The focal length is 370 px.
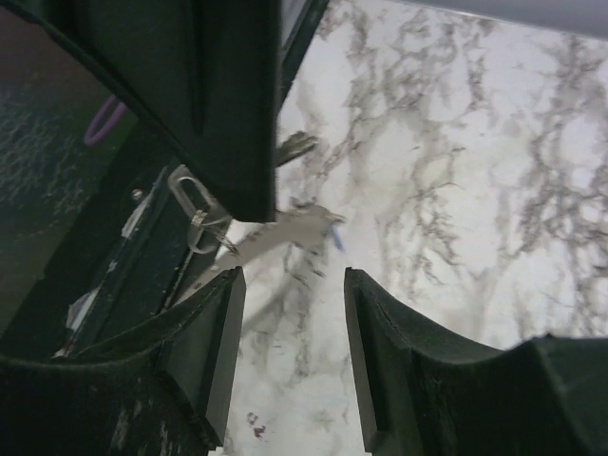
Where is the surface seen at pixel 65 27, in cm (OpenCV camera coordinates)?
(-6.3, -5.3, 9.6)

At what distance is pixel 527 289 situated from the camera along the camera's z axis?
35.3 centimetres

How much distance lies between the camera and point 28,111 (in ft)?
1.476

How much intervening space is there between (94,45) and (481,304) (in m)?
0.352

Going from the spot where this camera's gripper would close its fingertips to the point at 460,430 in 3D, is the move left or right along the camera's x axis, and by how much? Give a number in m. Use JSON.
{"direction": "right", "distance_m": 0.026}

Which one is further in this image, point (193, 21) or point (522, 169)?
point (522, 169)

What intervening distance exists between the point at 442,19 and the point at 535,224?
0.333 metres

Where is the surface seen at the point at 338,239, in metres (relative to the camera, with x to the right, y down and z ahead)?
(0.032, 0.009, 0.376)

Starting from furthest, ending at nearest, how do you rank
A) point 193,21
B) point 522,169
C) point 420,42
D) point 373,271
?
1. point 420,42
2. point 522,169
3. point 373,271
4. point 193,21

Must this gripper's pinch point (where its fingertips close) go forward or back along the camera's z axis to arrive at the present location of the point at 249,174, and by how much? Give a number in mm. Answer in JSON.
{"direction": "back", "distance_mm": 29}

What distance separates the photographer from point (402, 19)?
529 millimetres

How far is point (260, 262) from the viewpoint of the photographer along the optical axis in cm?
36.6

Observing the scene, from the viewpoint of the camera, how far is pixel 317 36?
0.513 m

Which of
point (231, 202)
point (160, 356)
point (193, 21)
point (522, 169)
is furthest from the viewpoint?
point (522, 169)

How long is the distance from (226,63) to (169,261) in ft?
0.974

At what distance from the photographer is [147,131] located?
43.5cm

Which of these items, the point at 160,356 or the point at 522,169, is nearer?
the point at 160,356

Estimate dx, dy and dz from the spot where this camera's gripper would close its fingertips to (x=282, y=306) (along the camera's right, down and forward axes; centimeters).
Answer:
(-1.7, 5.1, 19.8)

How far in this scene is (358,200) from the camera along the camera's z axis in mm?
396

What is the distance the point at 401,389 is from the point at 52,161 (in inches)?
18.77

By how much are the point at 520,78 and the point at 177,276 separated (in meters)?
0.483

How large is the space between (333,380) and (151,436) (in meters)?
0.271

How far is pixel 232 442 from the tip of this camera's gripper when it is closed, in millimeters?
219

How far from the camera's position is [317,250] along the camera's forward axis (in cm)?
37.1

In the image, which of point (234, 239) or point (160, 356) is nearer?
point (160, 356)

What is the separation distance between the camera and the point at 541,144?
43.0 centimetres

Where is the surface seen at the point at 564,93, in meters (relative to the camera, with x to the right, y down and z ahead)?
(0.326, -0.174, 0.465)
